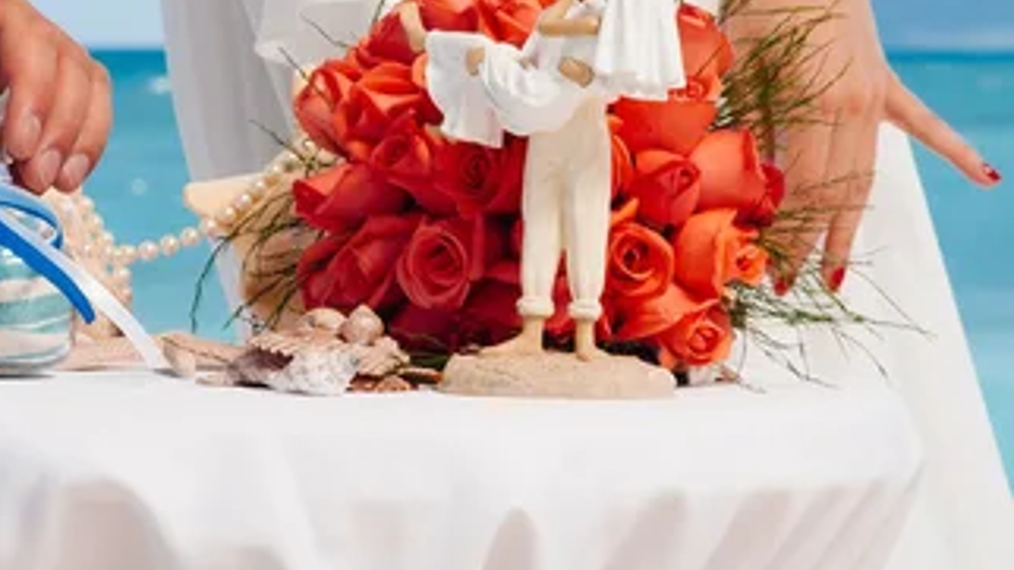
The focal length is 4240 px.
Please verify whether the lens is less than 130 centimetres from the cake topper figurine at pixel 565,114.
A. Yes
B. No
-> B
